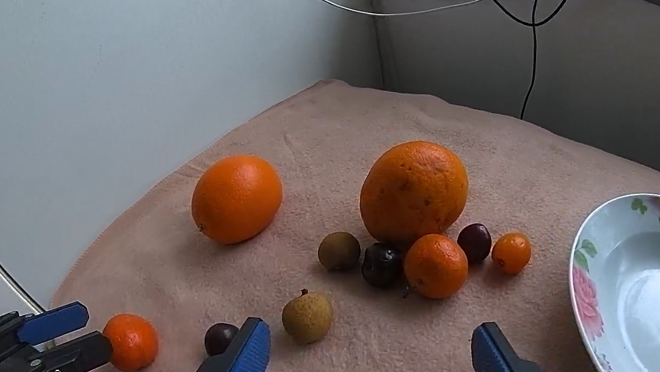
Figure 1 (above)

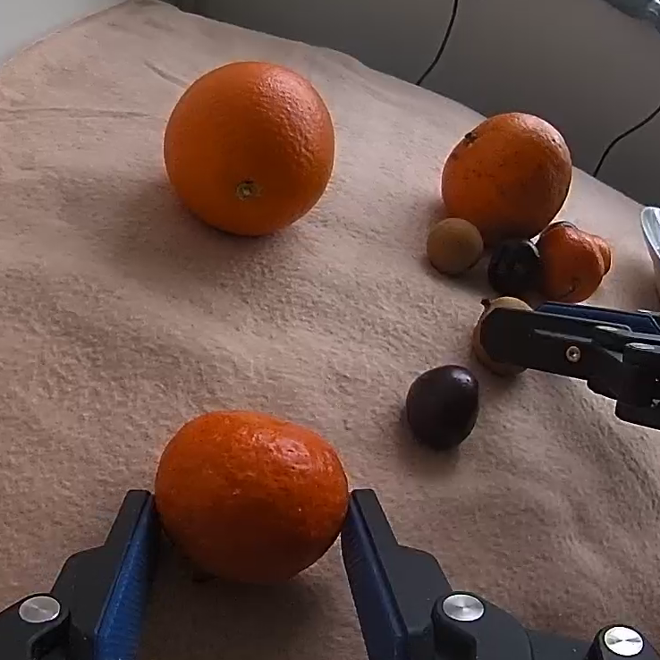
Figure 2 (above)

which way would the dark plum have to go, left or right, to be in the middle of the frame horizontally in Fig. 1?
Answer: right
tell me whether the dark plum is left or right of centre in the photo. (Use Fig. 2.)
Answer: right
